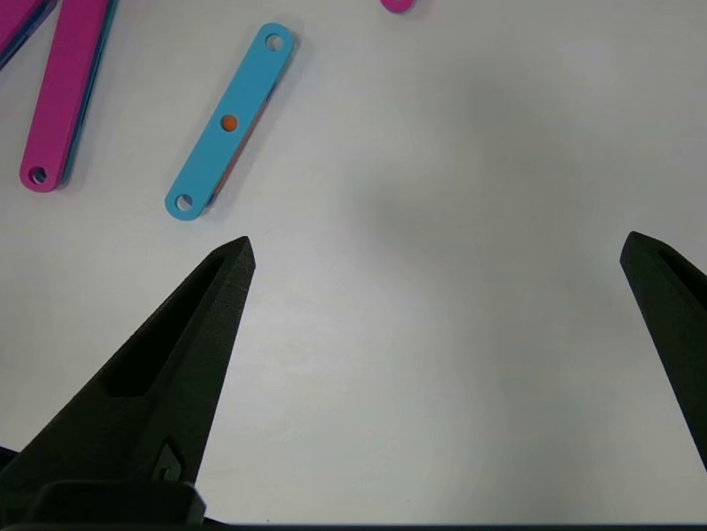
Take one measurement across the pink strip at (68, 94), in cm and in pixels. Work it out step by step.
Real size ~ 2.3 cm
Edges: (41, 87), (84, 98)
Size in the image = sqrt((84 - 41)**2 + (98 - 87)**2) = 44 px
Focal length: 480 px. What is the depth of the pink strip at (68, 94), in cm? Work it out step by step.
Depth = focal length * real size / size in the image = 480 * 2.3 / 44 = 25.1 cm
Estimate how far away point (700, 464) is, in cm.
31.2
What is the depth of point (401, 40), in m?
0.277
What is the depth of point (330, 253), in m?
0.284
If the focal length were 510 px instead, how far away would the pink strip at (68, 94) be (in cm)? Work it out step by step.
Depth = focal length * real size / size in the image = 510 * 2.3 / 44 = 26.7 cm
